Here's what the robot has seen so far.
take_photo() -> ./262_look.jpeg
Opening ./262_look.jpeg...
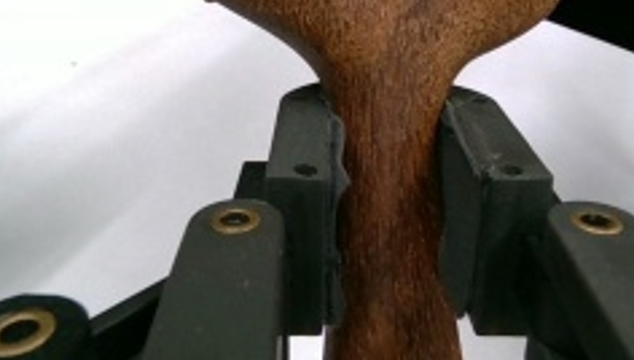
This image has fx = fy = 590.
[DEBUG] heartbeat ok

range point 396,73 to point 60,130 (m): 0.275
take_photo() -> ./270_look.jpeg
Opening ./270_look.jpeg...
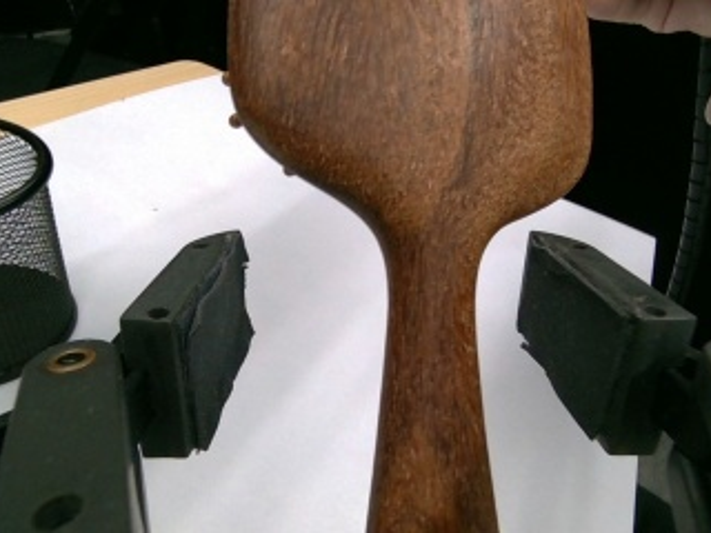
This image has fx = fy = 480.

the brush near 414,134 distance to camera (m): 0.090
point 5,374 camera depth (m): 0.228
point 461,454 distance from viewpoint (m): 0.084
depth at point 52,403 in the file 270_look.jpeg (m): 0.061
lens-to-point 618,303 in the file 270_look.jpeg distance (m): 0.077
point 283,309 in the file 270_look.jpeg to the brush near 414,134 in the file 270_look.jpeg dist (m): 0.228
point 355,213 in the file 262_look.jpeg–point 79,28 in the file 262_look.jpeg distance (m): 0.350
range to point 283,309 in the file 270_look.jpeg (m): 0.305
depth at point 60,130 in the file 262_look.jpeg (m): 0.317
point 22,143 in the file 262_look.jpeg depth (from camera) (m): 0.306
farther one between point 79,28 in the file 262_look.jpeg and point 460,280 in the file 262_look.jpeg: point 79,28 in the file 262_look.jpeg
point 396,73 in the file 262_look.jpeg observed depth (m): 0.085
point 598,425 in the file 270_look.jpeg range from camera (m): 0.081
